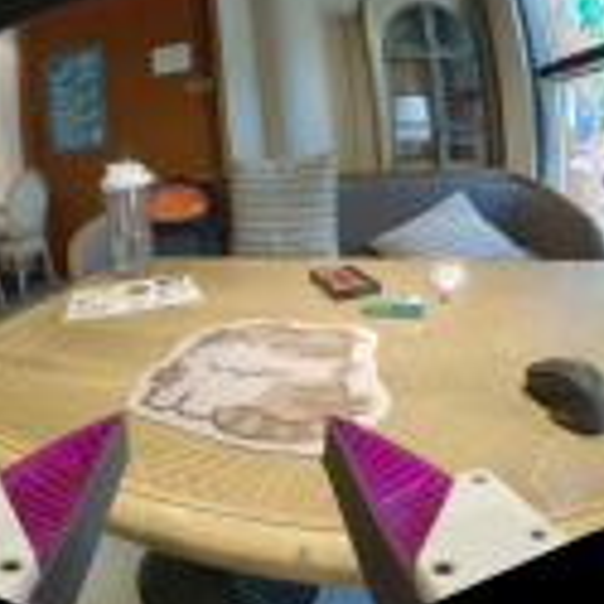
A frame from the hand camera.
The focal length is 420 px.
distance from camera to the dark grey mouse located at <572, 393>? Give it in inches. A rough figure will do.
That's 12 in.
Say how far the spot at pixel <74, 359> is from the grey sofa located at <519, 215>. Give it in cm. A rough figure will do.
168 cm
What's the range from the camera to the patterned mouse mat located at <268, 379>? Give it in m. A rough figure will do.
0.42 m.
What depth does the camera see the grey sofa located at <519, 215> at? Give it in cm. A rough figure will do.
It's 156 cm away.
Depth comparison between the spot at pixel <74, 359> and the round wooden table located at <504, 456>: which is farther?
My answer is the spot at pixel <74, 359>.
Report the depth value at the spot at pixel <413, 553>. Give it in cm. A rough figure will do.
The depth is 8 cm.
